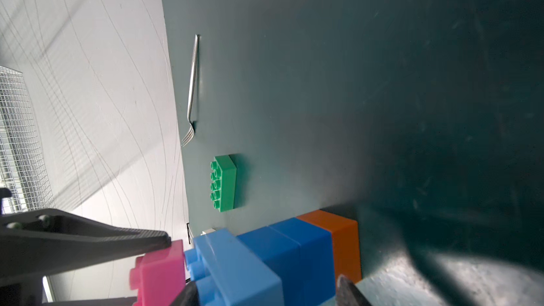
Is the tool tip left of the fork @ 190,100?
No.
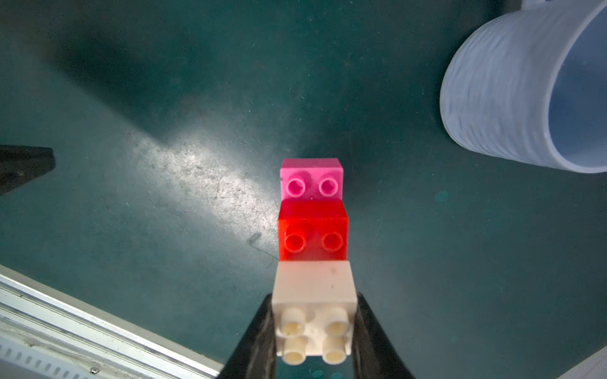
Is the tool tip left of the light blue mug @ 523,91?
Yes.
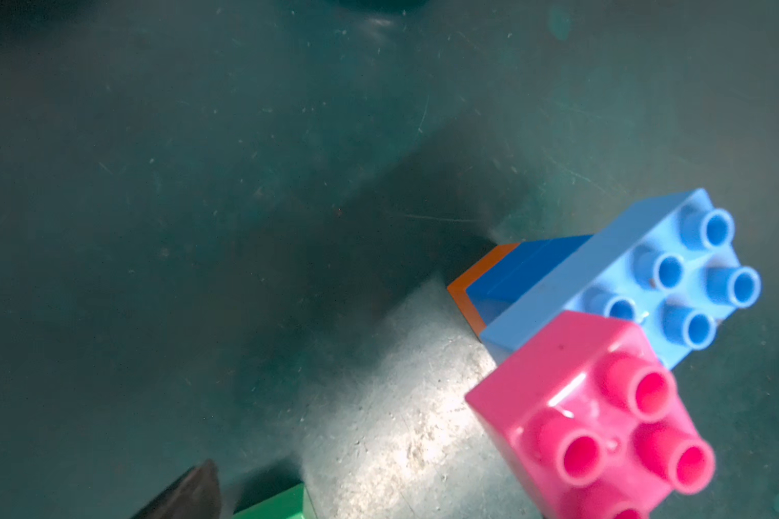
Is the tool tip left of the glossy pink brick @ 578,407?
Yes.
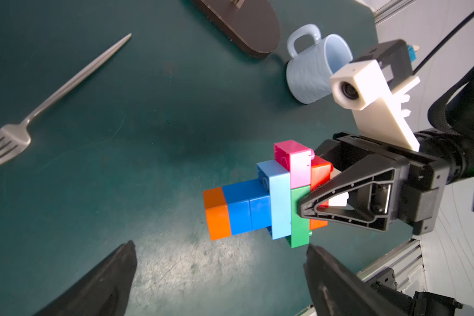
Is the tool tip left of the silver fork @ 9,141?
No.
